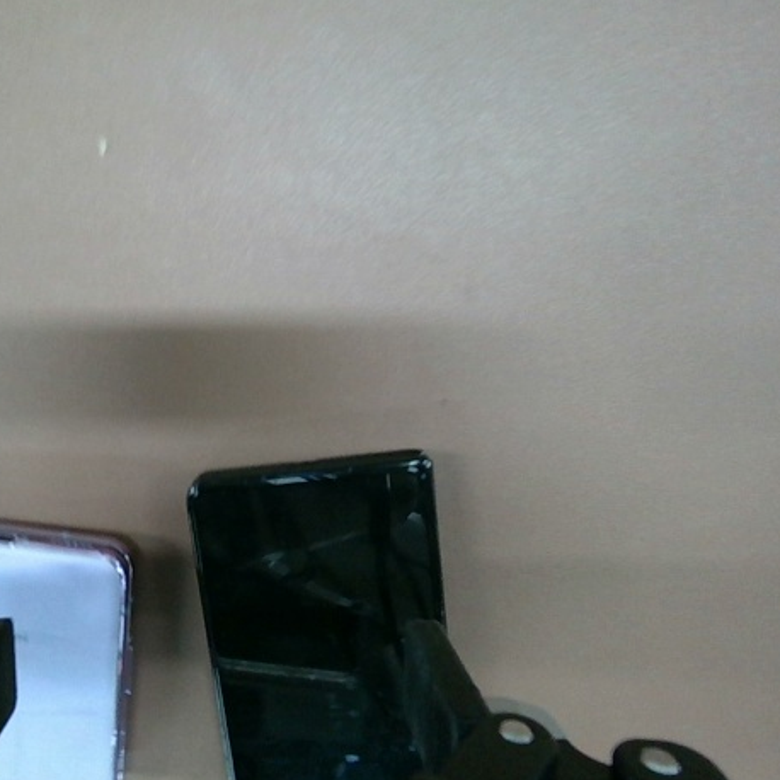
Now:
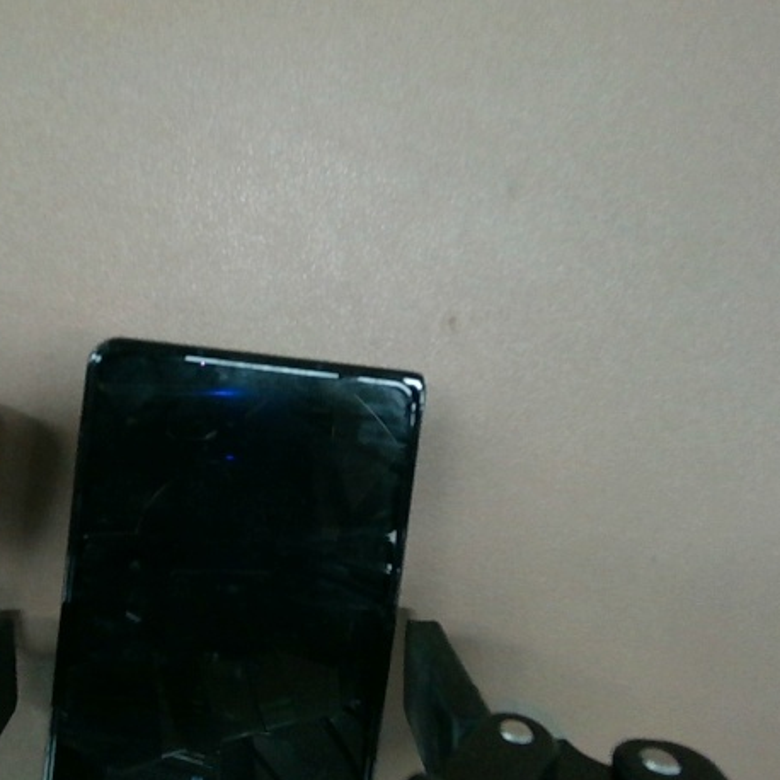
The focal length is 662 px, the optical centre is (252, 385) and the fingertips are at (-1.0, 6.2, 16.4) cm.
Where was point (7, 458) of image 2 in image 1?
[149, 575]
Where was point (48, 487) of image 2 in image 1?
[182, 584]
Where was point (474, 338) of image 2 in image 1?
[462, 411]
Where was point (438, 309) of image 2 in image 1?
[432, 395]
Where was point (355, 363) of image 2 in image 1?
[377, 451]
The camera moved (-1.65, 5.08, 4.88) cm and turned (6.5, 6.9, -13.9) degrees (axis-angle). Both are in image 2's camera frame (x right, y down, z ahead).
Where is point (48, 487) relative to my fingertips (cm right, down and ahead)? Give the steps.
In image 1: (182, 584)
Lens distortion: small
Without the rotation = (182, 584) rotated by (-6.5, -6.9, 13.9) degrees = (37, 640)
Shift in y = 640 - 487 = 153 px
Pixels from centre = 640 - 385 = 255 px
Depth = (focal length · move down - pixels from centre · move ahead) / shift = (662 · 5.08 - 255 · 4.88) / 153 = (3362.96 - 1244.4) / 153 = 2118.56 / 153 = 13.8 cm
Right of the camera = (x - centre x) · depth / focal length = (48 - 252) · 13.8 / 662 = -4.3 cm
Down from the camera = (y - centre y) · depth / focal length = (487 - 385) · 13.8 / 662 = 2.1 cm
From the fingertips = (right, down, depth) - fingertips = (-4.3, 2.1, 13.8) - (-1.0, 6.2, 16.4) = (-3.3, -4.1, -2.6) cm
Would the fingertips close on that exact spot? no
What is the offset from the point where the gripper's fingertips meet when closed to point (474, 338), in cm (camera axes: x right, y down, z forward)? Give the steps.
In image 1: (462, 411)
Lens distortion: small
Without the rotation = (462, 411) rotated by (-6.5, -6.9, 13.9) degrees = (359, 524)
Shift in y = 524 - 338 = 186 px
Pixels from centre = 524 - 385 = 139 px
Depth = (focal length · move down - pixels from centre · move ahead) / shift = (662 · 5.08 - 139 · 4.88) / 186 = (3362.96 - 678.32) / 186 = 2684.64 / 186 = 14.4 cm
Right of the camera = (x - centre x) · depth / focal length = (474 - 252) · 14.4 / 662 = 4.8 cm
Down from the camera = (y - centre y) · depth / focal length = (338 - 385) · 14.4 / 662 = -1.0 cm
From the fingertips = (right, down, depth) - fingertips = (4.8, -1.0, 14.4) - (-1.0, 6.2, 16.4) = (5.8, -7.2, -2.0) cm
Would the fingertips close on that exact spot? no
